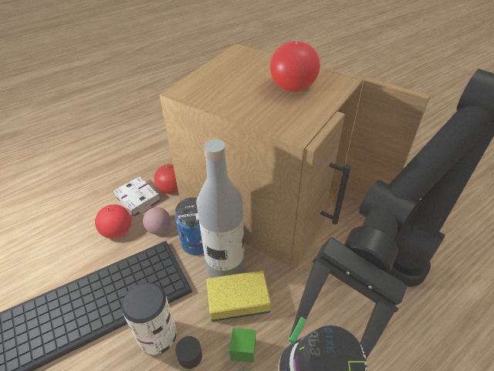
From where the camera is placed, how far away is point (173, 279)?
0.719 meters

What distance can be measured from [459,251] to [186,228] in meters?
0.549

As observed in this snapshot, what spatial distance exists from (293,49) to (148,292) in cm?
44.0

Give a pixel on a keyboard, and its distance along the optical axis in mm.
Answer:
[82, 309], 678 mm

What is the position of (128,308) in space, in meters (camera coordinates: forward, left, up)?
(0.564, 0.174, -0.181)

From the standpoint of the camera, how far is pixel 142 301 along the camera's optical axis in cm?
57.2

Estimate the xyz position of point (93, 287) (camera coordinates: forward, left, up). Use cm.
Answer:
(71.0, 28.5, -18.8)

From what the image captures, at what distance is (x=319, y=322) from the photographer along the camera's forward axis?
67.3 centimetres

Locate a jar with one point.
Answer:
(189, 226)

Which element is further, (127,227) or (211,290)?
(127,227)

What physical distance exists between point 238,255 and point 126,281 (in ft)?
0.717

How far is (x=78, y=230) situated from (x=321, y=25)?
4.162 feet

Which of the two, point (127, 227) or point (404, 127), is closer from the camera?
point (404, 127)

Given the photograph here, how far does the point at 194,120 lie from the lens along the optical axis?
0.646m

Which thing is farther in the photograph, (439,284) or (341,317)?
(439,284)

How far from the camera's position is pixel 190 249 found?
759 mm

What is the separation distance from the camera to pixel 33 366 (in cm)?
61.4

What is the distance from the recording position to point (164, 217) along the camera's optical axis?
0.788 m

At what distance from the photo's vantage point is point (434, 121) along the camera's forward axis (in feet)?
3.591
